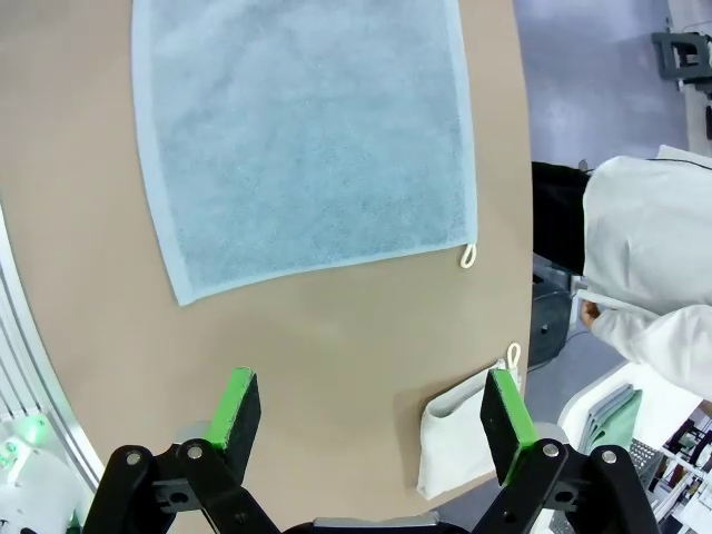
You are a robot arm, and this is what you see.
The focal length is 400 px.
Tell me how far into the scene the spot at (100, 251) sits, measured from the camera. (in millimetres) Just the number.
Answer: 319
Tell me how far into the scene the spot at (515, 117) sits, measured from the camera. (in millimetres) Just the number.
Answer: 453
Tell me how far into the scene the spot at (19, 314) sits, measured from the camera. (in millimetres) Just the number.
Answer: 405
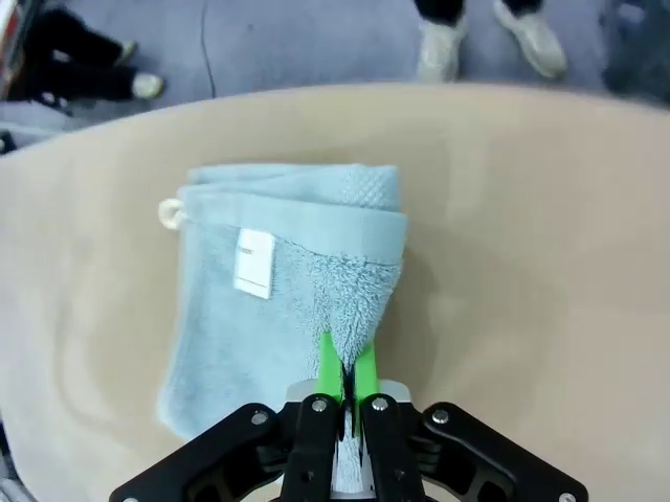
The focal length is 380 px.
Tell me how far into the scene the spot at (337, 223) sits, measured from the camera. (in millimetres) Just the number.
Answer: 137
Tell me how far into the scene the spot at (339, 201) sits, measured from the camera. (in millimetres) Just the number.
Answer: 139
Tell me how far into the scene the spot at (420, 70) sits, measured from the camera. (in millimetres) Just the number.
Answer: 1012
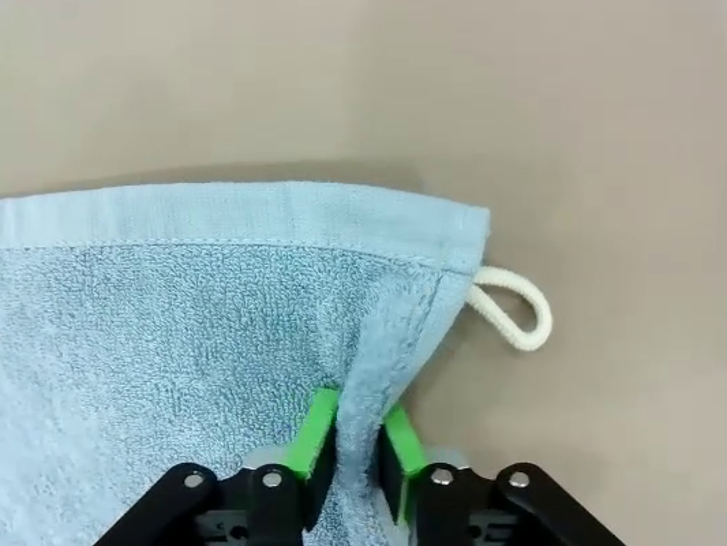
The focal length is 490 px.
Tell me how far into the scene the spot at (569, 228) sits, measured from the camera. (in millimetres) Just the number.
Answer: 141
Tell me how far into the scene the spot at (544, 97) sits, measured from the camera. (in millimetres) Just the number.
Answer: 133
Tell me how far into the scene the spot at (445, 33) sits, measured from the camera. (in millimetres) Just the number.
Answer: 131
